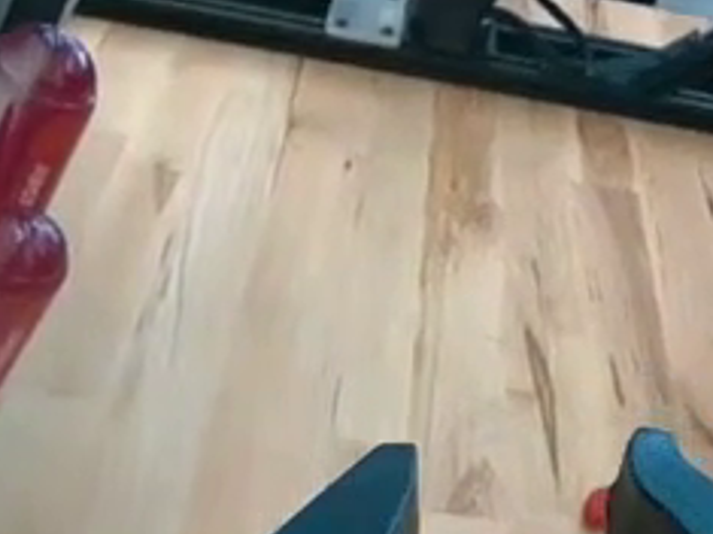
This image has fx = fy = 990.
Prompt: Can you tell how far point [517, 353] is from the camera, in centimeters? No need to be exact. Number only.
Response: 49

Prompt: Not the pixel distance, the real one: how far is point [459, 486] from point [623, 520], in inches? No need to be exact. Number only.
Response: 13

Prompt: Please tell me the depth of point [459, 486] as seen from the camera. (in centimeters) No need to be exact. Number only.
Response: 43

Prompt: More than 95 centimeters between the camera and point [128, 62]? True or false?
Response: False.

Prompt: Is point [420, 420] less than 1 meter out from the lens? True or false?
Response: True.

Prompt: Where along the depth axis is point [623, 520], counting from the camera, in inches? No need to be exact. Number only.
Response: 4

